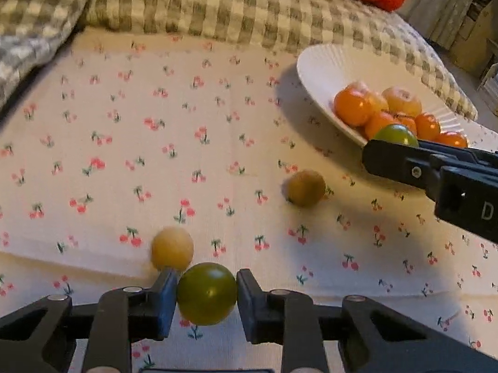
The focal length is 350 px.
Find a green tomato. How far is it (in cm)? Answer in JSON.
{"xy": [207, 288], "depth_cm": 14.4}
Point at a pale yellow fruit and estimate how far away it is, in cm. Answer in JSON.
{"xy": [170, 244], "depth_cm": 19.6}
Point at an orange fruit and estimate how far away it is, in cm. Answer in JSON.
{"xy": [354, 108], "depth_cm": 27.8}
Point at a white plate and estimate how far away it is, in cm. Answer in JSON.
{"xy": [328, 68], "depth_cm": 34.4}
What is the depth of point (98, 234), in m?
0.213
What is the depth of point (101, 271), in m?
0.197
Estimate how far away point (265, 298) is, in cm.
11.1
